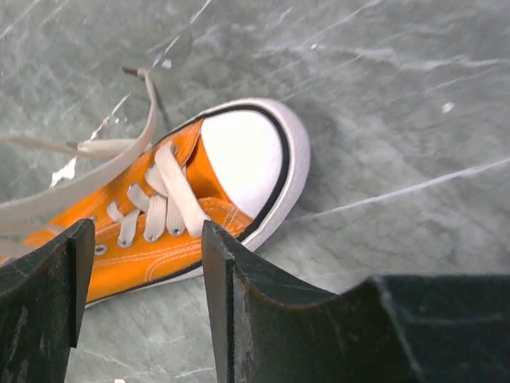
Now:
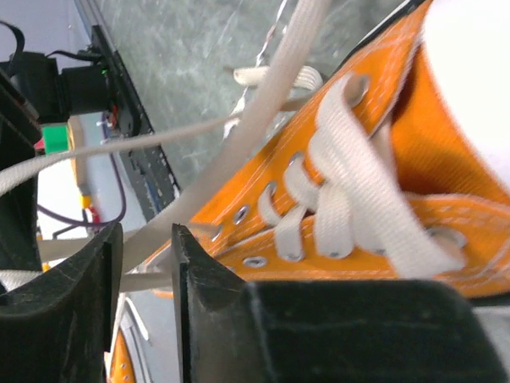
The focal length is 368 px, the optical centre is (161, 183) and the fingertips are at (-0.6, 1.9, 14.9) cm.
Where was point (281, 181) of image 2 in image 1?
[125, 197]
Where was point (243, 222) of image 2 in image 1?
[96, 222]
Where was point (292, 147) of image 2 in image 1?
[131, 179]
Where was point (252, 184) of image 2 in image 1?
[96, 204]
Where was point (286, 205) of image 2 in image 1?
[127, 209]
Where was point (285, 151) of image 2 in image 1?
[123, 183]
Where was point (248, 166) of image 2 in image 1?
[92, 195]
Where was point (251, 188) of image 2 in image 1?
[96, 206]
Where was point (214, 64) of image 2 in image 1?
[53, 132]
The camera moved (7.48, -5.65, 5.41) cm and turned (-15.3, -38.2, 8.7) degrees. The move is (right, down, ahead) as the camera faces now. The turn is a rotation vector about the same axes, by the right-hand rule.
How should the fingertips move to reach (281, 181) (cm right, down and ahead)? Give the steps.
Same point in image 1: (125, 197)
Lens distortion: small
Without the rotation = (125, 197) rotated by (15.3, 38.2, -8.7) degrees = (394, 71)
Parallax in x = 394 - 281 = 113 px
Pixels from centre = 394 - 161 = 233 px
Depth = (focal length × move right - pixels from centre × move ahead) / parallax = (368 × 7.48 - 233 × 5.41) / 113 = (2752.64 - 1260.53) / 113 = 1492.11 / 113 = 13.2 cm
Right of the camera = (x - centre x) × depth / focal length = (281 - 161) × 13.2 / 368 = 4.3 cm
Down from the camera = (y - centre y) × depth / focal length = (181 - 183) × 13.2 / 368 = -0.1 cm
Offset = (right, down, depth) - fingertips = (4.3, -0.1, 13.2) - (-0.6, 1.9, 14.9) = (4.9, -2.0, -1.7) cm
Between the fingers? no
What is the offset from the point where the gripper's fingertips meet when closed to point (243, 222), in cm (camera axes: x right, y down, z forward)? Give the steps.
Same point in image 1: (96, 222)
Lens distortion: small
Without the rotation = (96, 222) rotated by (15.3, 38.2, -8.7) degrees = (359, 108)
Parallax in x = 359 - 243 = 116 px
Pixels from centre = 359 - 161 = 198 px
Depth = (focal length × move right - pixels from centre × move ahead) / parallax = (368 × 7.48 - 198 × 5.41) / 116 = (2752.64 - 1071.18) / 116 = 1681.46 / 116 = 14.5 cm
Right of the camera = (x - centre x) × depth / focal length = (243 - 161) × 14.5 / 368 = 3.2 cm
Down from the camera = (y - centre y) × depth / focal length = (222 - 183) × 14.5 / 368 = 1.5 cm
Offset = (right, down, depth) - fingertips = (3.2, 1.5, 14.5) - (-0.6, 1.9, 14.9) = (3.8, -0.4, -0.4) cm
Between the fingers? maybe
